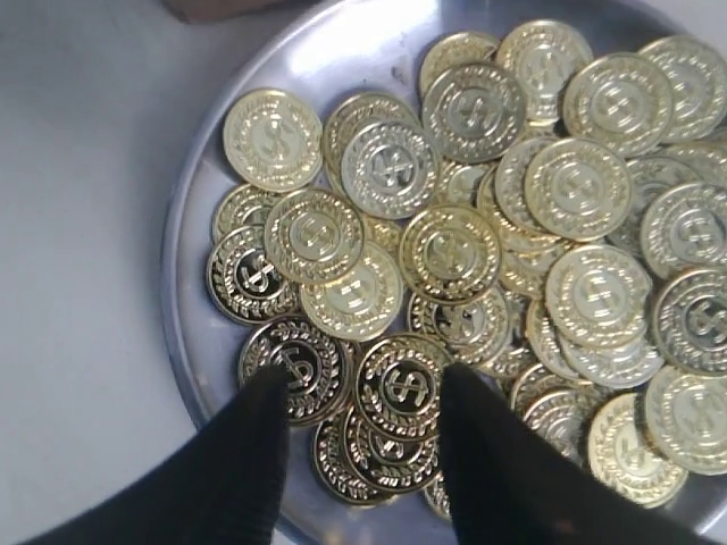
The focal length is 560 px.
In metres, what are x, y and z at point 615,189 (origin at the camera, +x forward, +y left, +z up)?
(0.178, -0.080, 0.019)

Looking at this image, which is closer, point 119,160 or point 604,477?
point 604,477

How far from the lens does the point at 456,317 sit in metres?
0.181

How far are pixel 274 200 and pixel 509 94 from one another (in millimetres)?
84

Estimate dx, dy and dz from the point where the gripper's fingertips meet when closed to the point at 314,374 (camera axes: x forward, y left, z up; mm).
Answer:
(58, 17, -6)

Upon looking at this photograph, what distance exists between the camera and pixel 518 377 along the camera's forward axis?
0.179 m

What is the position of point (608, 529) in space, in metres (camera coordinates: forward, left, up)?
(0.063, -0.028, -0.031)

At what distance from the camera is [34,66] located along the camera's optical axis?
19.3 cm

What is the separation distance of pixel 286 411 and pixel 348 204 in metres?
0.086

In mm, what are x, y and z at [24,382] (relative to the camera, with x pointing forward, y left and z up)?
(184, 109, -43)

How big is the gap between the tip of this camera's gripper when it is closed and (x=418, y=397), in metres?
0.061

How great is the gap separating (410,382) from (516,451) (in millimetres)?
97

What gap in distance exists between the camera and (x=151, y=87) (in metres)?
0.193

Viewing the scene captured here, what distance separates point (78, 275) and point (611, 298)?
172mm

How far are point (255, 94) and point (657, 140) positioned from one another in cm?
12.8

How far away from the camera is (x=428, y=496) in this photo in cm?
17.7

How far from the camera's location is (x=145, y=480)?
7.4cm

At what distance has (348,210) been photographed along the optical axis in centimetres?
18.5

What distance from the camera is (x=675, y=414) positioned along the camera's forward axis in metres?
0.169

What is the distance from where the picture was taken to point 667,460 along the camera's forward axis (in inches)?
6.69

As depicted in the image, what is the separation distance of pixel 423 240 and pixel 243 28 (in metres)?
0.096

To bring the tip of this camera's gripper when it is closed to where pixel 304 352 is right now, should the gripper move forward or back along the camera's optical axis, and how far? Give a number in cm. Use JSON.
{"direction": "forward", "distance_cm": 5.9}

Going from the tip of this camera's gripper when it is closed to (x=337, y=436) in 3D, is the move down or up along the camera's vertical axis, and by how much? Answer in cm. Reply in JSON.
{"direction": "down", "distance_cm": 2.5}
